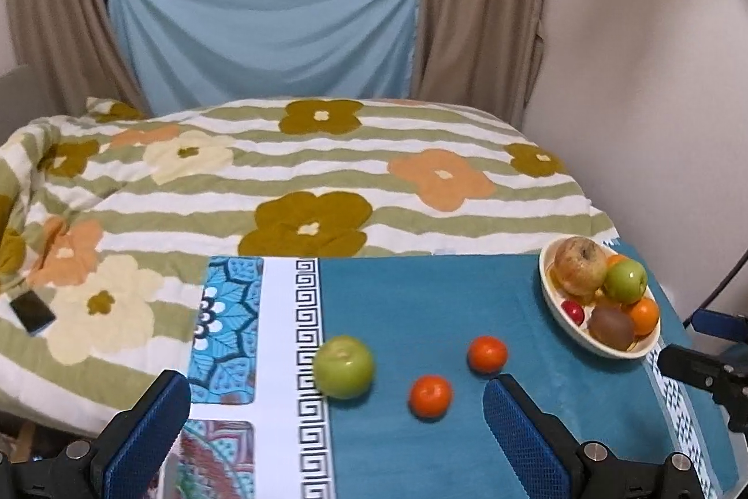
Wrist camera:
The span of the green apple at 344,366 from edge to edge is 5.0cm.
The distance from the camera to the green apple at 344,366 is 27.0cm.
